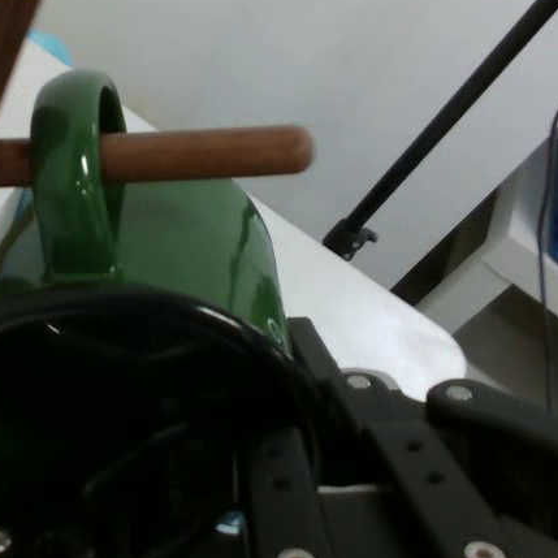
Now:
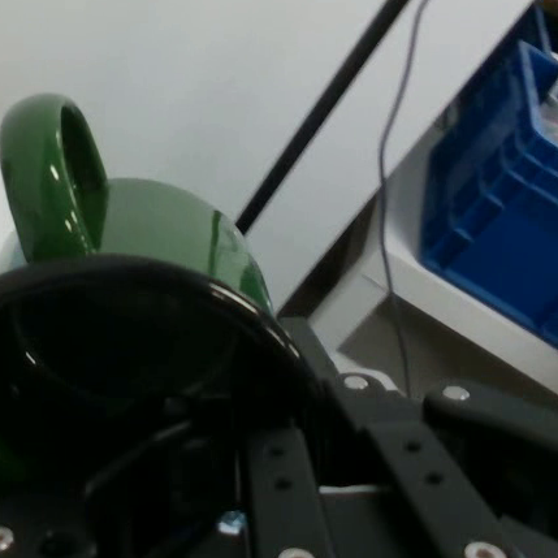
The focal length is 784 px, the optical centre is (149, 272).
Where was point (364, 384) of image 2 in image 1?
on the gripper
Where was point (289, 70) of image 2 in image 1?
[429, 39]
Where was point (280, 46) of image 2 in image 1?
[422, 11]
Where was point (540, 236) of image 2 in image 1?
out of view
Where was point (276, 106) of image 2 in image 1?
[410, 76]
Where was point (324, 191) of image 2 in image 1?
[453, 171]
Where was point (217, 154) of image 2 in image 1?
[339, 124]
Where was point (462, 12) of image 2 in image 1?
out of view
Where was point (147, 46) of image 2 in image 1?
[278, 5]
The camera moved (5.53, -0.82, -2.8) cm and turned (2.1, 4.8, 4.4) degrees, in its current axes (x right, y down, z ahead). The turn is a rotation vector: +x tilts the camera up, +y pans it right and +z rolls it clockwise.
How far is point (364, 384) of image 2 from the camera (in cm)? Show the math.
Same point in image 1: it moves with the camera, so can't triangulate
Depth by eye ≈ 15.2 cm
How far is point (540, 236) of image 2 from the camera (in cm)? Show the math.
Same point in image 1: out of view, so can't triangulate
Depth by eye ≈ 103.8 cm
